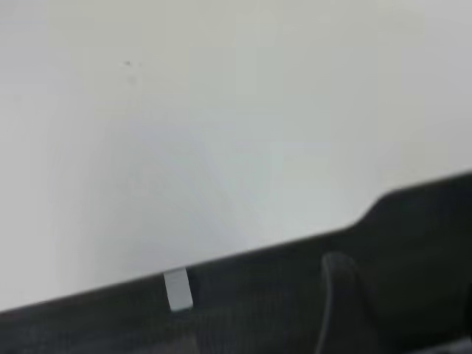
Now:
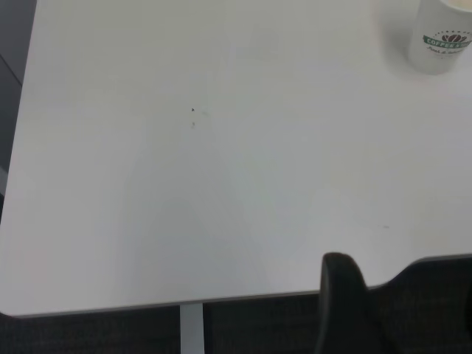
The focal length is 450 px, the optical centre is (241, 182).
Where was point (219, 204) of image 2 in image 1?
[177, 167]
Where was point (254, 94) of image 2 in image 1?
[197, 39]
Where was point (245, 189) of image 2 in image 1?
[203, 146]
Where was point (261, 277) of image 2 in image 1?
[231, 236]
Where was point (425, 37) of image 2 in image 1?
out of view
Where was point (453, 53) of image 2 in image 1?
out of view
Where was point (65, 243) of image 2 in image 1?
[19, 231]
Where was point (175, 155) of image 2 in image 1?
[122, 120]
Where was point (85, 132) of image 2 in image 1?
[17, 107]
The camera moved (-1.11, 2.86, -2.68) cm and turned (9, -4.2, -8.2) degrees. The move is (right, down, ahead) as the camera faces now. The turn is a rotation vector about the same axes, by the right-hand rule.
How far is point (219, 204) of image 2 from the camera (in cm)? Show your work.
Same point in image 1: (177, 167)
Lens distortion: small
Without the rotation = (177, 167) rotated by (-9, 4.2, 8.2) degrees = (208, 231)
Disparity in y = 231 - 204 = 27 px
Pixels from centre = 231 - 182 = 49 px
Depth = (focal length * move down - pixels from centre * move ahead) / disparity = (450 * 2.86 - 49 * (-2.68)) / 27 = (1287 - (-131.32)) / 27 = 1418.32 / 27 = 52.5 cm
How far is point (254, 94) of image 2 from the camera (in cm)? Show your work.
Same point in image 1: (197, 39)
Lens distortion: small
Without the rotation = (197, 39) rotated by (-9, 4.2, 8.2) degrees = (246, 112)
Disparity in y = 112 - 94 = 18 px
Pixels from centre = 112 - 182 = -70 px
Depth = (focal length * move down - pixels from centre * move ahead) / disparity = (450 * 2.86 - (-70) * (-2.68)) / 18 = (1287 - 187.6) / 18 = 1099.4 / 18 = 61.1 cm
